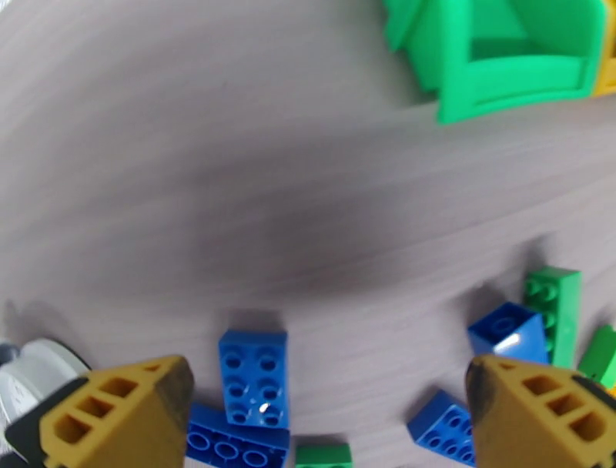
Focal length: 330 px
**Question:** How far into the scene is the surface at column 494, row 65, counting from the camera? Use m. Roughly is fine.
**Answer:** From the lens, the surface at column 494, row 65 is about 0.11 m away.

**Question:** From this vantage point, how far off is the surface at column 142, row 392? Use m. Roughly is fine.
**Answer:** The estimated depth of the surface at column 142, row 392 from the camera is 0.06 m.

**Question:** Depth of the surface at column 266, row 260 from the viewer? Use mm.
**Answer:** Seen from the camera, the surface at column 266, row 260 lies at a depth of 153 mm.

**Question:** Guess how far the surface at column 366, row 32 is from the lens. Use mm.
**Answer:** Seen from the camera, the surface at column 366, row 32 lies at a depth of 155 mm.

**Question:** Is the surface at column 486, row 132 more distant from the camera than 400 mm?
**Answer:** no

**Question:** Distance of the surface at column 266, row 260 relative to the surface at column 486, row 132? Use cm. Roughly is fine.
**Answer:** The Euclidean distance from the surface at column 486, row 132 to the surface at column 266, row 260 measures 14 cm.

